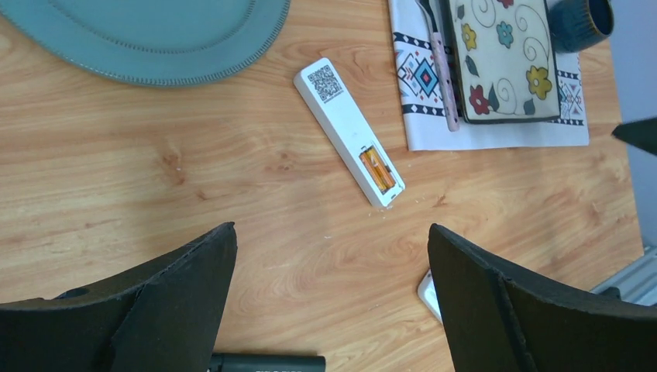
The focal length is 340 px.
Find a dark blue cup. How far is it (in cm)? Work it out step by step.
Location: (579, 19)
Edge pixels: (549, 26), (613, 26)
Size in pixels = 613 − 549 = 64 px
Real size ≈ 9.0 cm
Depth = focal length × real size / size in pixels = 340 × 9.0 / 64 = 47.8 cm
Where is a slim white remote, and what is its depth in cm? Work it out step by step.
Location: (349, 132)
Edge pixels: (308, 66), (391, 202)
Size in pixels = √((391 − 308)² + (202 − 66)²) = 159 px
Real size ≈ 14.9 cm
Depth = focal length × real size / size in pixels = 340 × 14.9 / 159 = 31.9 cm
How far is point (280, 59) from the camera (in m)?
0.30
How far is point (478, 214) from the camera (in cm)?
41.9
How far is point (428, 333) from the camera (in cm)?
36.6
